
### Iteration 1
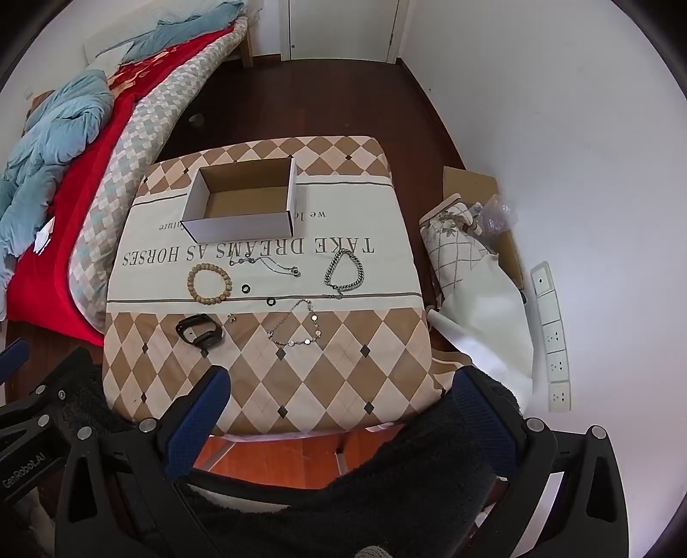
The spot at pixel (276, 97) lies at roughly 50in from the camera.
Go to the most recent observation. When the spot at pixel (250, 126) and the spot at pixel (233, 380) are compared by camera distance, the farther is the spot at pixel (250, 126).

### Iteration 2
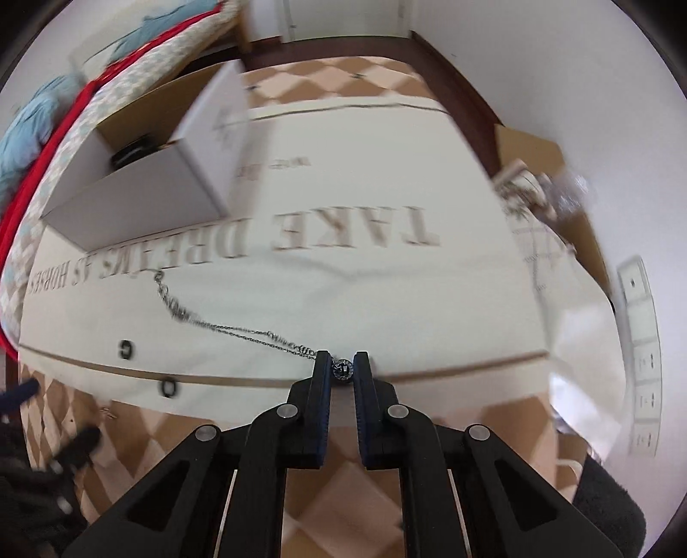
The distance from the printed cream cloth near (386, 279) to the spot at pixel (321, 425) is 4in.
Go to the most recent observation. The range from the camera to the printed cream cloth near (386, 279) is 6in.
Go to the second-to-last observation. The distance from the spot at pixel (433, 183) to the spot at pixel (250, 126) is 39in.
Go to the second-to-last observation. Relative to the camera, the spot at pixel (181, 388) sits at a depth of 13in.
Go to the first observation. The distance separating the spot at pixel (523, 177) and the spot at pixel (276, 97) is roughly 56in.
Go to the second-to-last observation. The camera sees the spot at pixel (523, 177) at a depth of 27in.
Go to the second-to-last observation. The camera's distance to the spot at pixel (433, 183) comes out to 43in.
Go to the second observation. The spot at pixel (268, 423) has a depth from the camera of 3in.
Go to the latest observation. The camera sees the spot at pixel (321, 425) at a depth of 3in.
